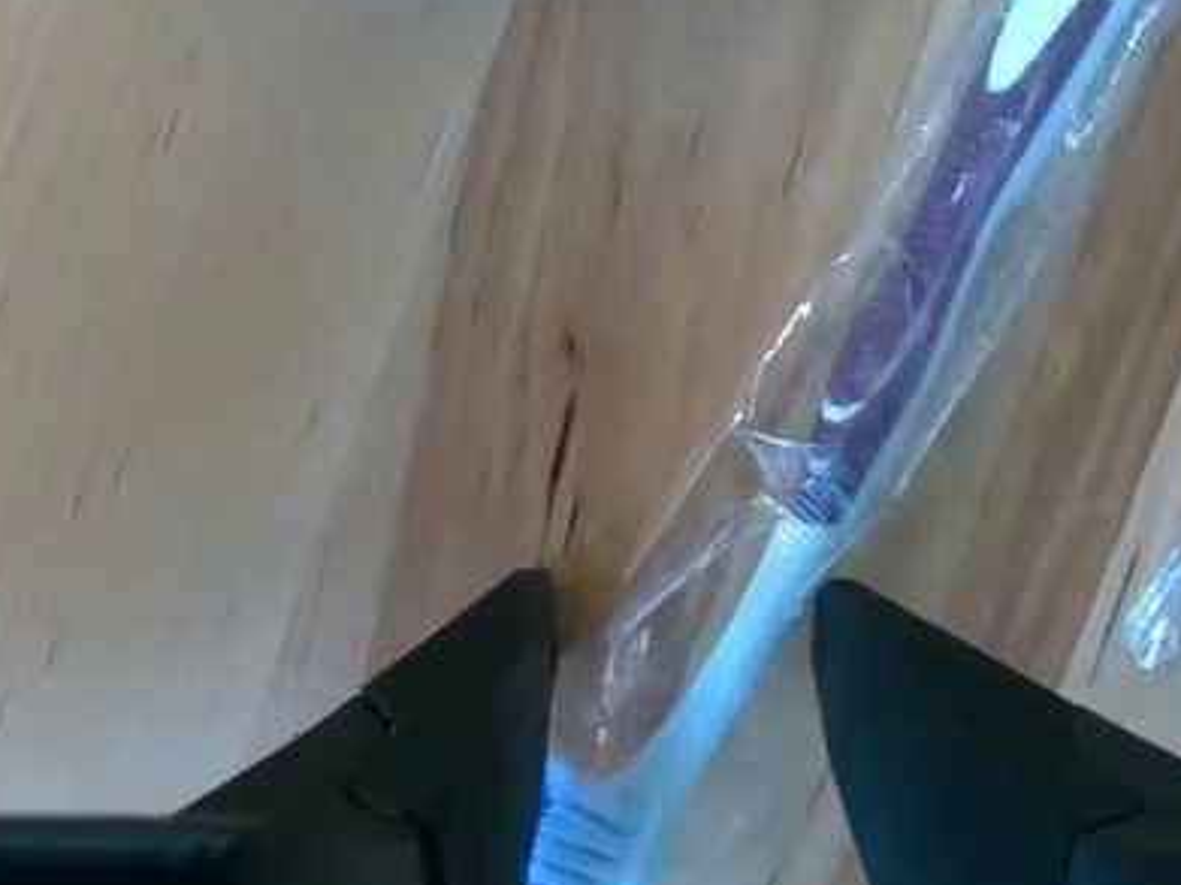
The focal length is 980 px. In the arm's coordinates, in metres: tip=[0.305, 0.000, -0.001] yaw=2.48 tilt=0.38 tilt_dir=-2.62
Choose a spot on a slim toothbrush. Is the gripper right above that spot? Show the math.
Slim toothbrush: pixel (835, 490)
Where the gripper would land: (685, 637)
Gap right in the picture ≈ 0.012 m
Gap up in the picture ≈ 0.017 m
Picture right, in the arm's axes = (cos(yaw), sin(yaw)) = (cos(2.48), sin(2.48)) = (-0.789, 0.614)
Picture up, in the arm's axes = (-sin(yaw), cos(yaw)) = (-0.614, -0.789)
Move = gap right × picture right + gap up × picture up = 0.012 × (-0.789, 0.614) + 0.017 × (-0.614, -0.789) = (-0.020, -0.006) m
Target = tip + move = (0.305, 0.000) + (-0.020, -0.006) = (0.285, -0.006) m
Distance to move = √((-0.020)² + (-0.006)²) = 0.021 m
Lined up (within 0.02 m)? 0.021 ≥ 0.02, so no
